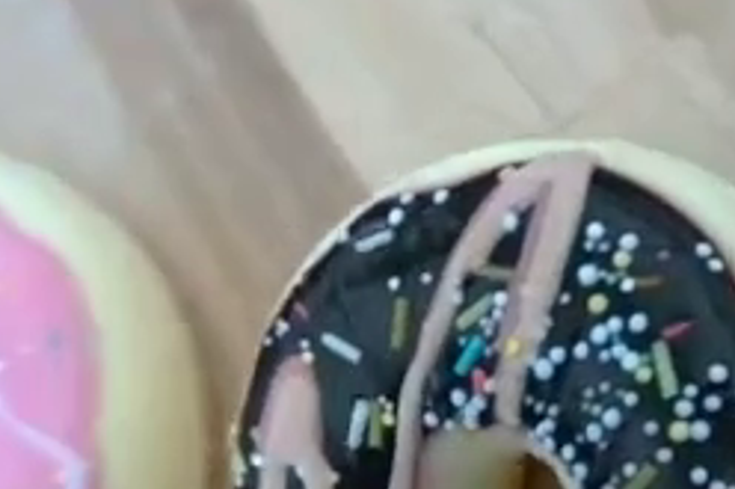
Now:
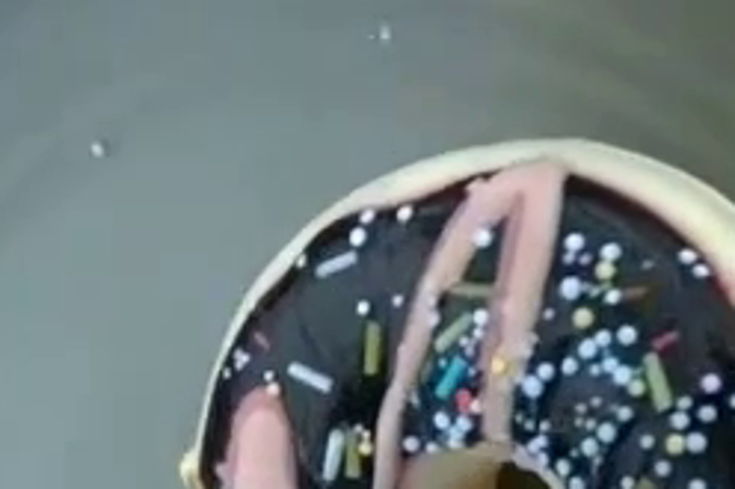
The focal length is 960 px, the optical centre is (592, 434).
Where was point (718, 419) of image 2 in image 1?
moved
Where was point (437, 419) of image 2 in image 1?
moved
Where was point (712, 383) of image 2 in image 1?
moved
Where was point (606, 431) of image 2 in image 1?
moved
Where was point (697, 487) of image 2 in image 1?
moved
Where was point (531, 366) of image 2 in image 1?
moved
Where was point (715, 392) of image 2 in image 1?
moved
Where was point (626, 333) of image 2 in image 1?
moved
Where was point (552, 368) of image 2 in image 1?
moved
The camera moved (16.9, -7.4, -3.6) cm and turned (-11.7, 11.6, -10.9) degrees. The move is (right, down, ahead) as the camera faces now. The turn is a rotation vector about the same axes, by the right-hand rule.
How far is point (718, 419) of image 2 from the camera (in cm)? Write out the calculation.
In image 1: it moved, so can't triangulate
Depth ≈ 8.2 cm
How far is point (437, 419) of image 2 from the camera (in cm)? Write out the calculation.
In image 1: it moved, so can't triangulate
Depth ≈ 8.9 cm
